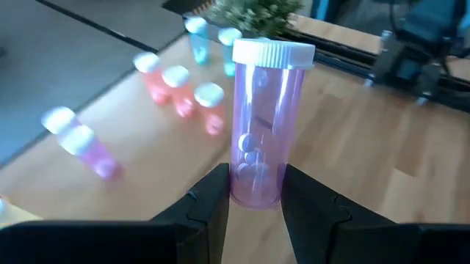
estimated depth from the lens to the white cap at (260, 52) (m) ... 0.081
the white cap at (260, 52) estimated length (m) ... 0.029
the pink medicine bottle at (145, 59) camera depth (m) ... 0.277
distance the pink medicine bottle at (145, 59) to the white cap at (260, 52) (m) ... 0.235
